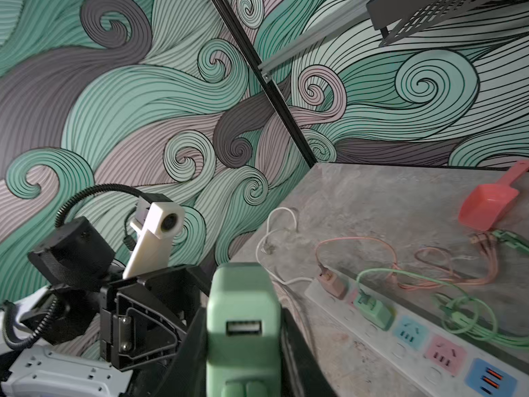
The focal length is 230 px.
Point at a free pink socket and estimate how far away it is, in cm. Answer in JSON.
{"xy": [448, 355], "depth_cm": 29.2}
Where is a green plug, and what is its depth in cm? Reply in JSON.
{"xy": [371, 306], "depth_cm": 33.7}
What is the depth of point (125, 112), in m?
0.65
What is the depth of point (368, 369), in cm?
35.6
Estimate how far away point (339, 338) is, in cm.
41.2
